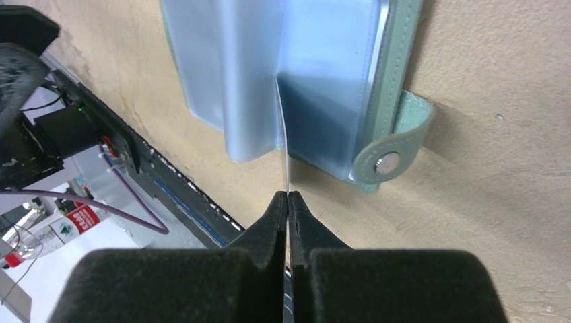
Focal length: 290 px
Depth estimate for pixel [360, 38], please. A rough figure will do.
about 11cm
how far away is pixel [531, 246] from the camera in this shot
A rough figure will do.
about 12cm
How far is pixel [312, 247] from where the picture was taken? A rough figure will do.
about 8cm
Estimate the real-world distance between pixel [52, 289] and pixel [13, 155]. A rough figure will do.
about 105cm
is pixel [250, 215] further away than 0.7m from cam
no
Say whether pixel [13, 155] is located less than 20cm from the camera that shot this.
no
